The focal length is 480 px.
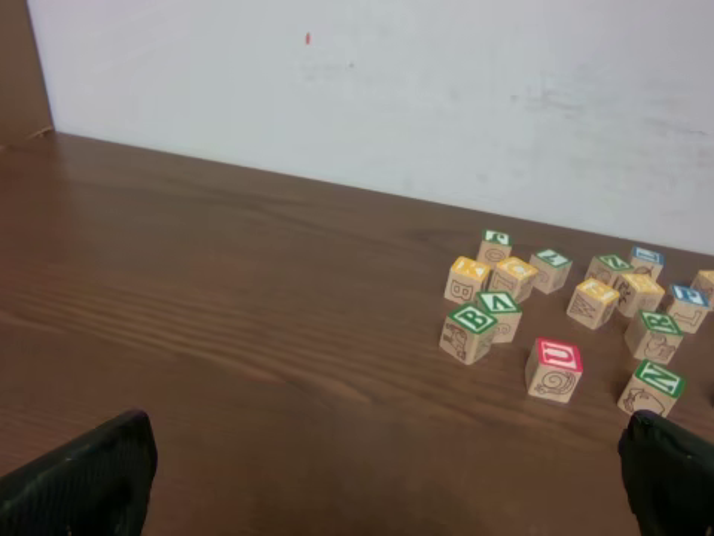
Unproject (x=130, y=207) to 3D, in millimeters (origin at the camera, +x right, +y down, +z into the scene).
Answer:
(-237, -63, 518)

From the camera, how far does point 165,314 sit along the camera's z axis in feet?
1.237

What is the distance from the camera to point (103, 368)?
32.4 cm

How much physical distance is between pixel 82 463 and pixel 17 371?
0.296 metres

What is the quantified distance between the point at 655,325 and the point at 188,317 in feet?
1.218

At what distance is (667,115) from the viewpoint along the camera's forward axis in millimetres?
512

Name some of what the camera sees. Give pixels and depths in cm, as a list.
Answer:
- light wall (502, 90): 53.7 cm

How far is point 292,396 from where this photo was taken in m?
0.318

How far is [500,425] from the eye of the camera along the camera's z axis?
31.4 centimetres

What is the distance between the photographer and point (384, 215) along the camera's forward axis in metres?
0.570

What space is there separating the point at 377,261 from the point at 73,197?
0.330 metres

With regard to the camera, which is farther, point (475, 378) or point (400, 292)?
point (400, 292)

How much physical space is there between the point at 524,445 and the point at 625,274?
0.756 feet

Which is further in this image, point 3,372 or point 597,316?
point 597,316

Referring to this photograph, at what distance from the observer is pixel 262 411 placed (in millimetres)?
307

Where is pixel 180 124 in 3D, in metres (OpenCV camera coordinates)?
(-0.229, -0.187, 0.642)

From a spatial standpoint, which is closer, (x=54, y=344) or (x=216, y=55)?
(x=54, y=344)

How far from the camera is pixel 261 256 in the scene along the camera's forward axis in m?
0.461
